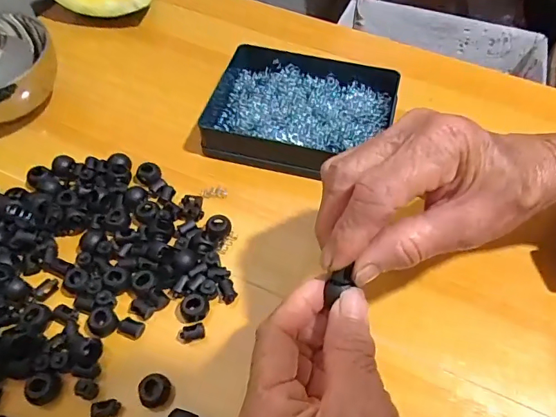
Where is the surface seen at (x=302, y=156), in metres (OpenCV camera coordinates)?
(0.019, -0.039, 0.337)

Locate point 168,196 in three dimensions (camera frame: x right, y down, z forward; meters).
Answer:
(-0.082, -0.009, 0.341)

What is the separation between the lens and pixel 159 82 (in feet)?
1.382

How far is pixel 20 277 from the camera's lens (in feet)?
1.004

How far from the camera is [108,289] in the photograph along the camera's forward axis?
0.290m

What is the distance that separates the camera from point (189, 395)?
267 mm

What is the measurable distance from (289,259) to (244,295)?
4.0 cm

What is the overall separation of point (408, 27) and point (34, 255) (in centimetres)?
84.4

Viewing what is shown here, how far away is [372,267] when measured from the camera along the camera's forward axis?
213mm

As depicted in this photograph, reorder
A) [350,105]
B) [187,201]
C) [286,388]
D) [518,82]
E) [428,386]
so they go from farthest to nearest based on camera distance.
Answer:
1. [518,82]
2. [350,105]
3. [187,201]
4. [428,386]
5. [286,388]

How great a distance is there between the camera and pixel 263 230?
325 millimetres

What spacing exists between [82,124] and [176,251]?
0.165m

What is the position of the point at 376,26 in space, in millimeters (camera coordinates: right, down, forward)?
(211, -387, 932)

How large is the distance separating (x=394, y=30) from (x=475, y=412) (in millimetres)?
850

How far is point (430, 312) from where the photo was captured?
28.5 centimetres

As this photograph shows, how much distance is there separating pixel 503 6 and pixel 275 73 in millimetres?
1140

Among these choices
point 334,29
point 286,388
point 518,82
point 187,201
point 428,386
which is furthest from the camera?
point 334,29

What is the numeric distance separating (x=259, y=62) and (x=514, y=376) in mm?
318

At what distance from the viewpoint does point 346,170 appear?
0.210 metres

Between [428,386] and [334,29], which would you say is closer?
[428,386]

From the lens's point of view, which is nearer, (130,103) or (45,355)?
(45,355)

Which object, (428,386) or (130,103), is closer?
(428,386)

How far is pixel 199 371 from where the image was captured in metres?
0.274
